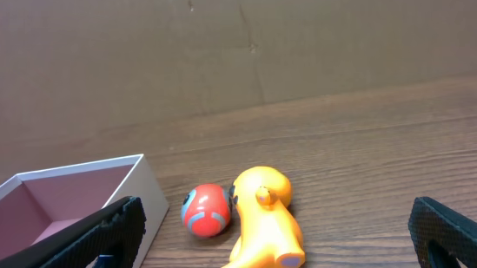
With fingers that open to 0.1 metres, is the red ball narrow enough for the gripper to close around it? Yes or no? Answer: Yes
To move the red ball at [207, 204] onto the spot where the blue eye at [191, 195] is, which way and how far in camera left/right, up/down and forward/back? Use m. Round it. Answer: 0.02 to the left; 0.01 up; 0.01 forward
